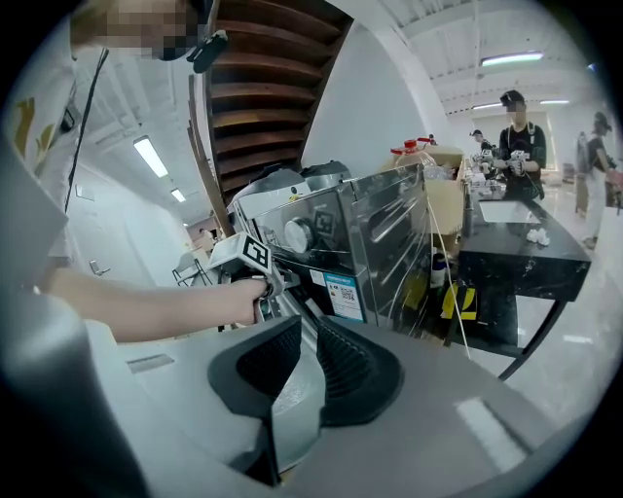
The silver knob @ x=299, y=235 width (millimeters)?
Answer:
61 millimeters
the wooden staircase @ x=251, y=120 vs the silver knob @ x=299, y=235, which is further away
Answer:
The wooden staircase
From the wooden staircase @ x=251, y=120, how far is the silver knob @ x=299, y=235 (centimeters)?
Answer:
153.2 centimeters
